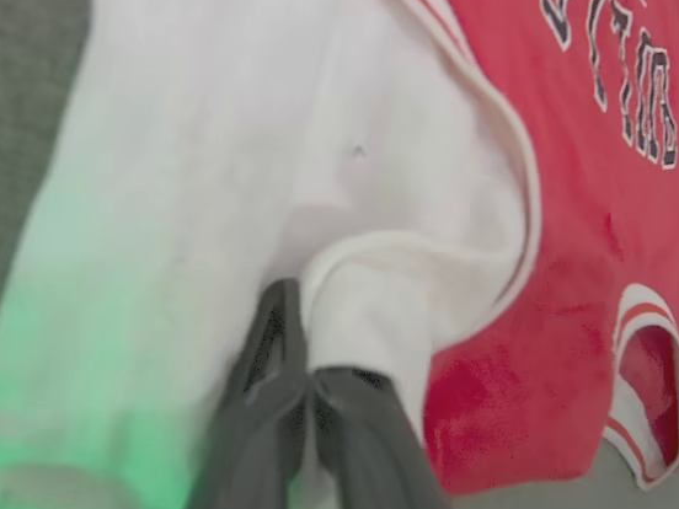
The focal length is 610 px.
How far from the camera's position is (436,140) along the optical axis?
135 millimetres

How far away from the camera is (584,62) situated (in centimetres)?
21.6

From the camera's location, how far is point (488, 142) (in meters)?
0.151

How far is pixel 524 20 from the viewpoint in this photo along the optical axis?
18.3cm

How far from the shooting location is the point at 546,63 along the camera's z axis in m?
0.191

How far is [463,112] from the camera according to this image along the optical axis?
0.479 ft

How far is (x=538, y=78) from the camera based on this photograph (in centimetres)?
18.5

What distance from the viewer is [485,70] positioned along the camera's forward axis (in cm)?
15.7
